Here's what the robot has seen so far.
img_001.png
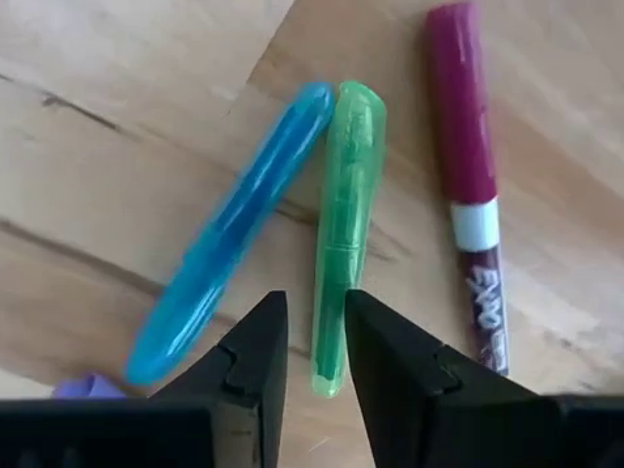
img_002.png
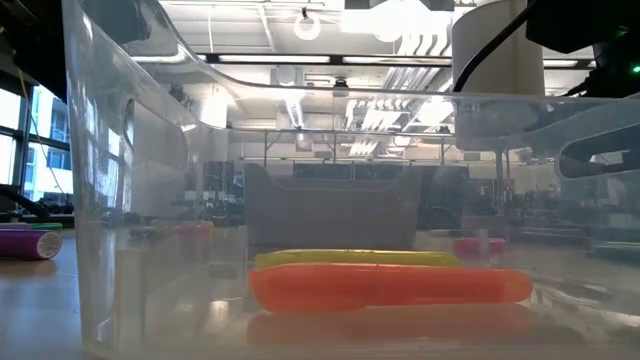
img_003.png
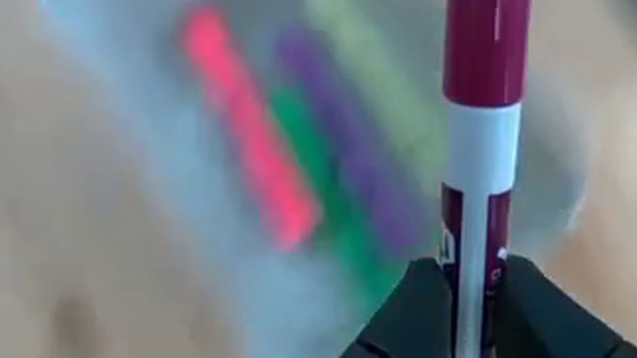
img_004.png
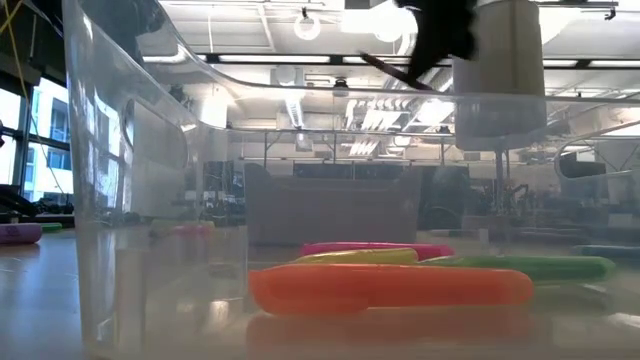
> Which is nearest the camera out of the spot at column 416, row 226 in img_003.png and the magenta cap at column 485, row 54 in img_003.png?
magenta cap at column 485, row 54 in img_003.png
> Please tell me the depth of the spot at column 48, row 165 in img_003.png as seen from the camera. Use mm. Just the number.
326
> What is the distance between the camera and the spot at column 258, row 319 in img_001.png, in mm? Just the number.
85
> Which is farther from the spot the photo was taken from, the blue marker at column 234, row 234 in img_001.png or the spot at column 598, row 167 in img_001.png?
spot at column 598, row 167 in img_001.png
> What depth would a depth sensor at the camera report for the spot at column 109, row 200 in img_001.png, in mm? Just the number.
101
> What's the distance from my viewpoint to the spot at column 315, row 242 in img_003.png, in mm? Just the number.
301
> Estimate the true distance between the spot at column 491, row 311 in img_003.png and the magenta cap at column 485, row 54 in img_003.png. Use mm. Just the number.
37
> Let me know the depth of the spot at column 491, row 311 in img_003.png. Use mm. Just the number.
92
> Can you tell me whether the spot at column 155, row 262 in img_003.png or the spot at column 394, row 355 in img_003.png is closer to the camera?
spot at column 394, row 355 in img_003.png
